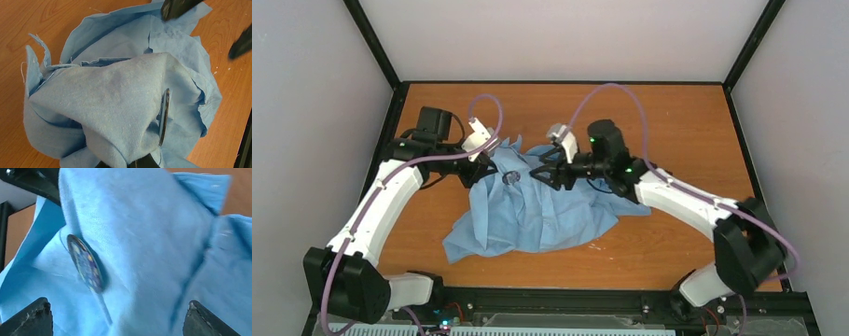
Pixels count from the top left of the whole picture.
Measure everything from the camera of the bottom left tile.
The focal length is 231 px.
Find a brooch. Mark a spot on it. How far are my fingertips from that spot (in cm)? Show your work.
Where the fingertips would meet: at (119, 308), depth ~ 9.6 cm
Brooch: at (85, 262), depth ~ 15.3 cm
Ahead = object depth - fingertip depth = 15.3 - 9.6 = 5.7 cm
Right of the fingertips ~ -2.1 cm
Down from the fingertips ~ -1.1 cm
Straight-line distance = sqrt(ahead**2 + right**2 + down**2) = sqrt(5.7**2 + (-2.1)**2 + (-1.1)**2) = 6.2 cm
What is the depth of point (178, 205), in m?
0.169
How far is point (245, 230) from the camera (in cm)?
18.7
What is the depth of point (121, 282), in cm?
13.8
